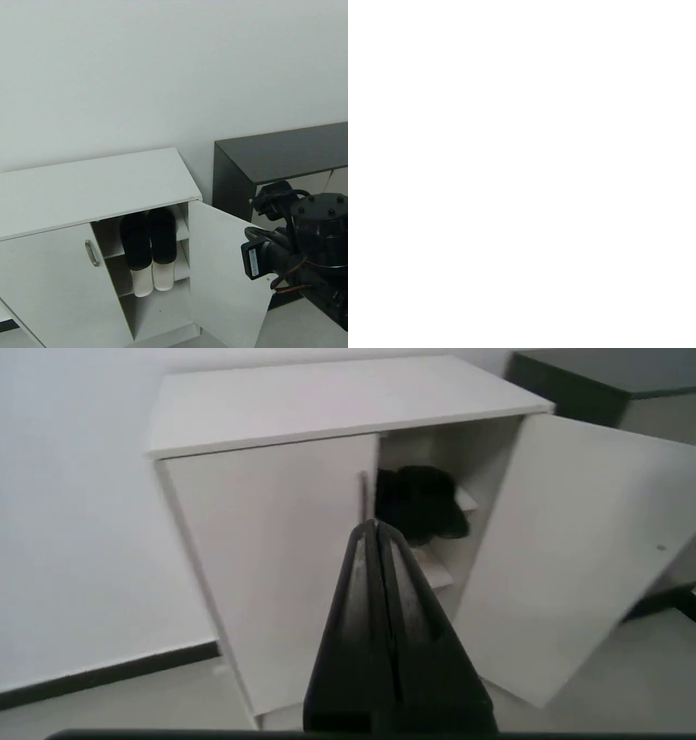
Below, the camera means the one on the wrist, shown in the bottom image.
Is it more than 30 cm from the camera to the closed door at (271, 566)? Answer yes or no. Yes.
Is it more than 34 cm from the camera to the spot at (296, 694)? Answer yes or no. Yes.
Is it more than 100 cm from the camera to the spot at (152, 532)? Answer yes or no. No.
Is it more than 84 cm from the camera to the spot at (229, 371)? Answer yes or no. No.
